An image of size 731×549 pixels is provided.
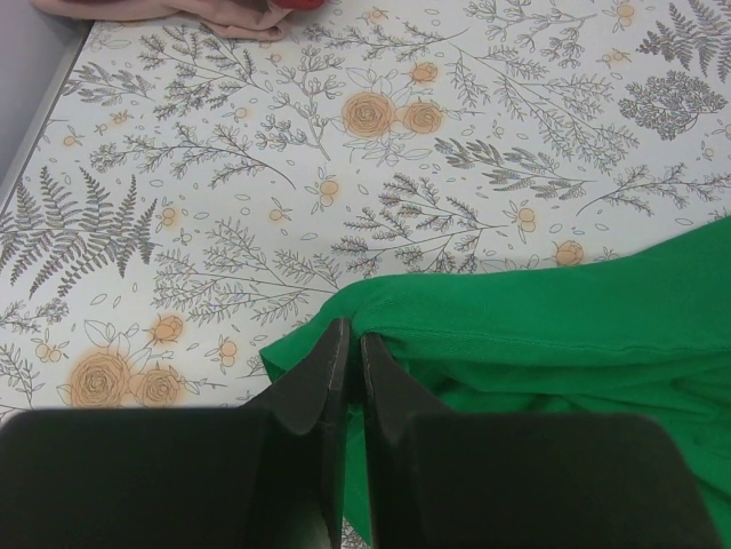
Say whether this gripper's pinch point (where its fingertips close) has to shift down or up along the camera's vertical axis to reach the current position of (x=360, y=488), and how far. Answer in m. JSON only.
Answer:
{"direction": "down", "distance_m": 0.095}

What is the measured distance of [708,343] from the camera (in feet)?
0.77

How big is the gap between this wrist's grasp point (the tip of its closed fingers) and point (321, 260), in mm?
162

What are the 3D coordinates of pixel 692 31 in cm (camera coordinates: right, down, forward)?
(25.6, -18.8, 33.8)

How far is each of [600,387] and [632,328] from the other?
3.6 cm

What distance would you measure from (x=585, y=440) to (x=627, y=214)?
1.064 feet

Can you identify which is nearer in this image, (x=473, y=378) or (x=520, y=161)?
(x=473, y=378)

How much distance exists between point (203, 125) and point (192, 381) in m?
0.19

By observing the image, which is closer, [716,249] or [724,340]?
[724,340]

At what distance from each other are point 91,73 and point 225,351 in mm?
256

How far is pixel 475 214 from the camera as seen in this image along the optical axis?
309mm

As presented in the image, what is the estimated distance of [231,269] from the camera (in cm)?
30.8

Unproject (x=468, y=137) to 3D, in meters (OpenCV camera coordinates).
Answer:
(0.082, -0.102, 0.325)

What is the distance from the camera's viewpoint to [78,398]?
11.46 inches

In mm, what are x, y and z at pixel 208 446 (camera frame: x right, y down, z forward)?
(-12, 13, 35)

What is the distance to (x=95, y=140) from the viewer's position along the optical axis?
34.1cm

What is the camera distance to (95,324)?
30.3cm

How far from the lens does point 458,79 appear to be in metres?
0.34

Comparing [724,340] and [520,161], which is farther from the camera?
[520,161]

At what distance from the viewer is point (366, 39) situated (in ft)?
1.15

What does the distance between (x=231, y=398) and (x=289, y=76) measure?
0.24m

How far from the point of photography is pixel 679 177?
30.9cm

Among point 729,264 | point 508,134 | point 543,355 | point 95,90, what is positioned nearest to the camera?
point 543,355

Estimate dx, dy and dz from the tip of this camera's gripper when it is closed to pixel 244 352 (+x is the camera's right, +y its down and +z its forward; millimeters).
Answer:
(-72, 30, 144)

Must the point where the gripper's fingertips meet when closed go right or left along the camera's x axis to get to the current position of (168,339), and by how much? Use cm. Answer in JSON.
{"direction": "left", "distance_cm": 12.4}

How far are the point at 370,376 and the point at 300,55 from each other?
325 mm

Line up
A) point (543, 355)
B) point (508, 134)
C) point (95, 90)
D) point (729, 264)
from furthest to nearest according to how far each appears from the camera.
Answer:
point (95, 90)
point (508, 134)
point (729, 264)
point (543, 355)
